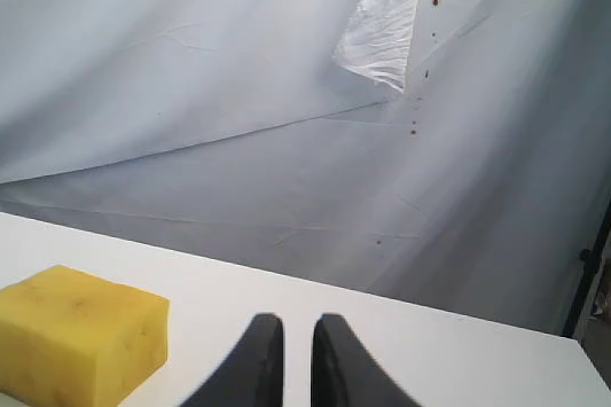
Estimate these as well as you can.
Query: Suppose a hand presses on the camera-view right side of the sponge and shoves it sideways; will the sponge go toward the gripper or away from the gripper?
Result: Away from the gripper
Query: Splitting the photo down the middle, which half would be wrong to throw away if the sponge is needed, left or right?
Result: Left
